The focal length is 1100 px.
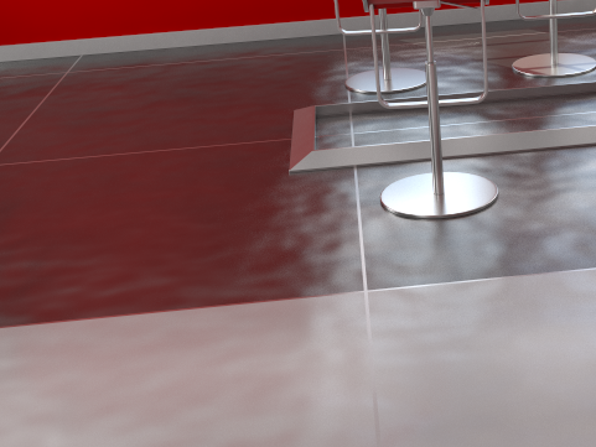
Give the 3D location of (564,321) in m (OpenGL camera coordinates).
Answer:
(0.71, -0.26, -2.92)

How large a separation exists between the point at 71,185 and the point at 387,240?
4.68 ft

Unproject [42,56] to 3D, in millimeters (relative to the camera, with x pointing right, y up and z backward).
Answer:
(-1449, 961, -6437)

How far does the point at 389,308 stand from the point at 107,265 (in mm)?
998

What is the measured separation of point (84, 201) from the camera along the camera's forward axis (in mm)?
4181

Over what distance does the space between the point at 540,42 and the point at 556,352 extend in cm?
328

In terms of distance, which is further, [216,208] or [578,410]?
[216,208]

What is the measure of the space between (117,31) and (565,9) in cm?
260

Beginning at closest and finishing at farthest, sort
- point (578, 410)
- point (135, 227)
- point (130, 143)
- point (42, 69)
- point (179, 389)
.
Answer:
point (578, 410) → point (179, 389) → point (135, 227) → point (130, 143) → point (42, 69)

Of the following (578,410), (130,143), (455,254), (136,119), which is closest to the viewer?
(578,410)

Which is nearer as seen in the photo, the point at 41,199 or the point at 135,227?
the point at 135,227

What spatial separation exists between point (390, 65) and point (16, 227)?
90.3 inches

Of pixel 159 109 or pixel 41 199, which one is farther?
pixel 159 109

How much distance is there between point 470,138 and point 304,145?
0.67 m

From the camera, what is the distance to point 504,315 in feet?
9.83

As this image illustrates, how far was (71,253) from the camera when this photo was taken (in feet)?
12.3

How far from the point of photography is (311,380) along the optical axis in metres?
2.81

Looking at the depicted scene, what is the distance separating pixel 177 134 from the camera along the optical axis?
484 cm

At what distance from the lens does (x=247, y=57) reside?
6020 millimetres

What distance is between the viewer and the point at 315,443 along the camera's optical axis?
8.37ft

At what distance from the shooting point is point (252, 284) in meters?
3.36

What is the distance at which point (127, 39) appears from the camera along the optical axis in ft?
21.0

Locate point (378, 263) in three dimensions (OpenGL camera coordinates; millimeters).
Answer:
(248, -122, -3397)
